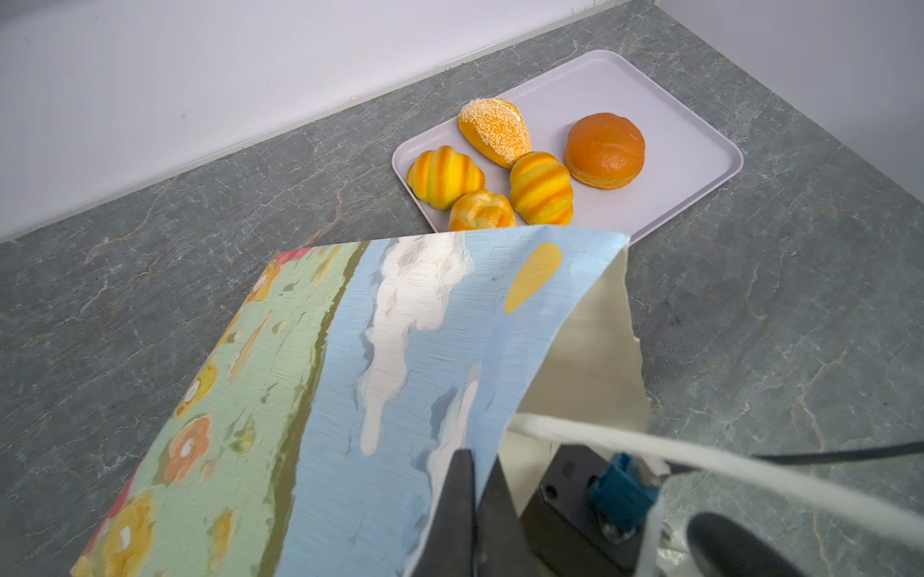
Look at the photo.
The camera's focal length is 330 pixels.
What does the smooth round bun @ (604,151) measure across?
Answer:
Approximately 8.8 centimeters.
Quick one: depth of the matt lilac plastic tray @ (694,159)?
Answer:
Approximately 41.8 centimeters.
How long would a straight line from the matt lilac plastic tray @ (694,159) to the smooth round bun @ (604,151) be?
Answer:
Approximately 14.1 centimeters.
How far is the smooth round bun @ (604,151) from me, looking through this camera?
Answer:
Approximately 37.5 centimeters.
